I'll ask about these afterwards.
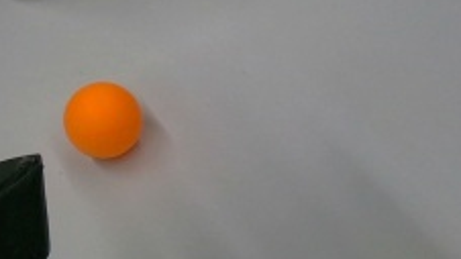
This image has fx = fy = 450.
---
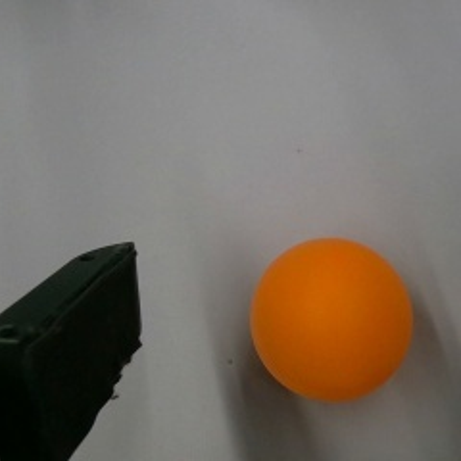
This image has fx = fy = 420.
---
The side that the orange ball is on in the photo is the right.
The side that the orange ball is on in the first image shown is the left.
